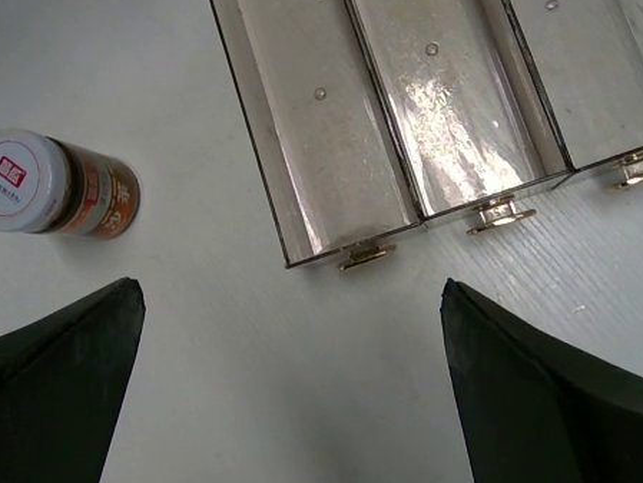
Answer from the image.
> How far away does the spot at <219, 387> sit from the point where this was shot? Use m. Answer in a sentence.
The estimated depth of the spot at <219, 387> from the camera is 0.386 m.
> Tell me how far into the scene the spot at <507, 191> sits, measured from the camera. Use m. Answer in a sentence.
The range from the camera to the spot at <507, 191> is 0.285 m.
> Is the spot at <513, 45> nearer to the point the photo was taken from than the spot at <592, 475>? Reply YES or NO.
NO
> What's the camera depth reading for the spot at <321, 317>? Use m. Answer in a sentence.
The image puts the spot at <321, 317> at a depth of 0.373 m.
> Tell me how far it is between the spot at <507, 191> and the spot at <321, 317>. Use m. Answer in a sentence.
Measured in 3D, the distance from the spot at <507, 191> to the spot at <321, 317> is 0.150 m.
> Depth of the spot at <163, 268> from the viewer? Use m. Answer in a sentence.
The distance between the lens and the spot at <163, 268> is 0.400 m.
> Find the depth of the spot at <184, 323>. Use m. Answer in a sentence.
The distance from the camera to the spot at <184, 323> comes out to 0.395 m.
